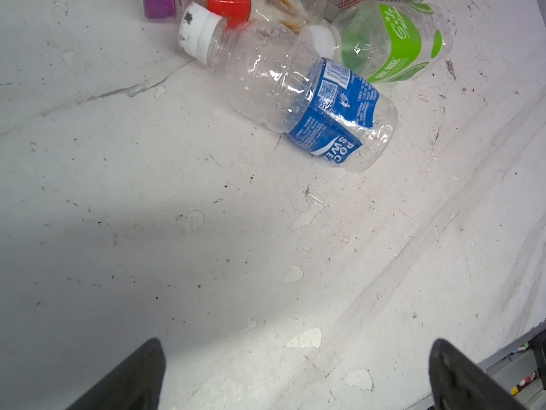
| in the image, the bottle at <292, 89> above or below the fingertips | above |
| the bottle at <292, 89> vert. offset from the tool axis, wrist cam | up: 0.072 metres |
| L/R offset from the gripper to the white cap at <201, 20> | left: 0.062 metres |
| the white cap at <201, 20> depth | 0.174 metres |
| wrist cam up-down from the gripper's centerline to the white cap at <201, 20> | up: 0.110 metres |
